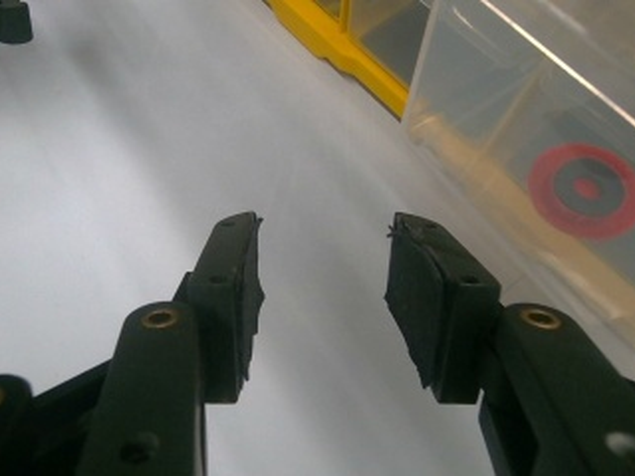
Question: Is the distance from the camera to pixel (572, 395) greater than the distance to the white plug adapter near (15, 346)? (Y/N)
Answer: not in this picture

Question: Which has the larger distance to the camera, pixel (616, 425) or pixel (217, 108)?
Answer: pixel (217, 108)

